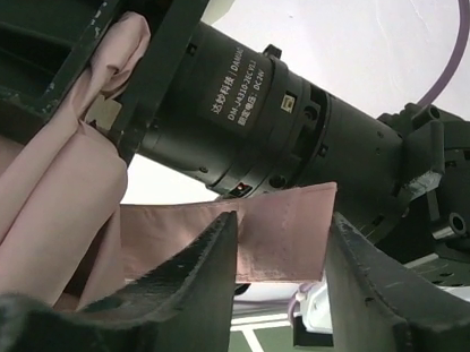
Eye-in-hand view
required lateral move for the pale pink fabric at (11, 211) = left
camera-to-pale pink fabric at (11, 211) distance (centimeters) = 11.0
